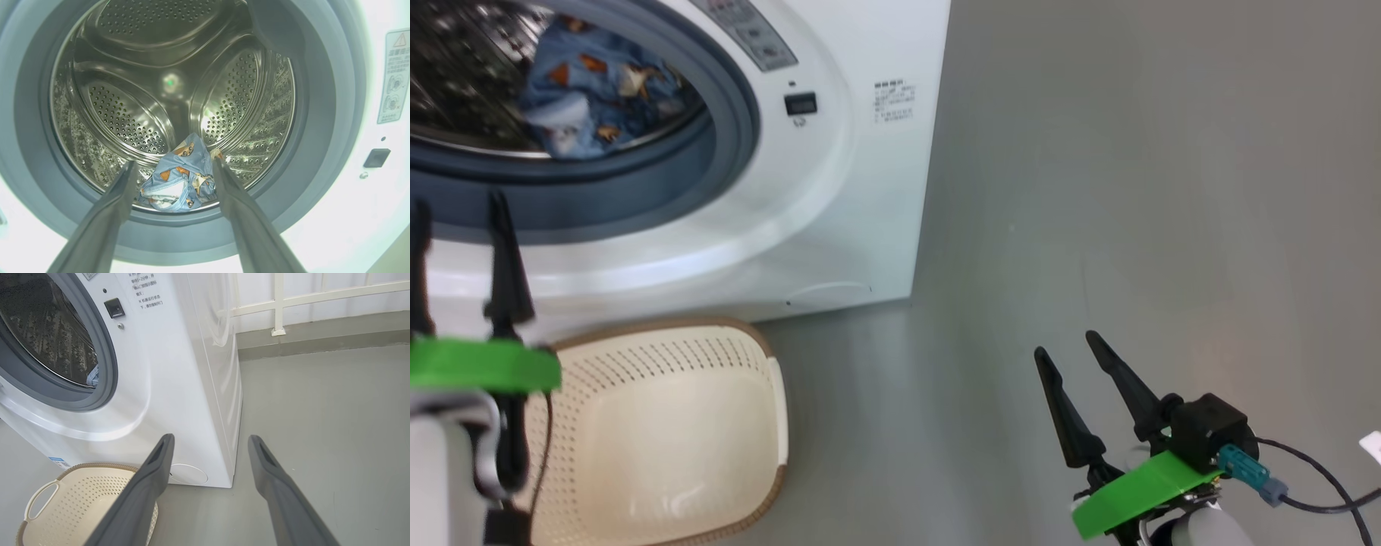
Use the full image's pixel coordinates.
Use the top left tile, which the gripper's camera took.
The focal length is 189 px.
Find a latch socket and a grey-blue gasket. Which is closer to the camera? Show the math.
Latch socket: at (376, 158), depth: about 18.7 cm
Grey-blue gasket: at (12, 150), depth: about 14.8 cm
Depths: 14.8 < 18.7
Closer: grey-blue gasket
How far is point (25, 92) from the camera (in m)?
0.143
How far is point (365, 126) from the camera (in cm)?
17.0
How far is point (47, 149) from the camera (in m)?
0.196
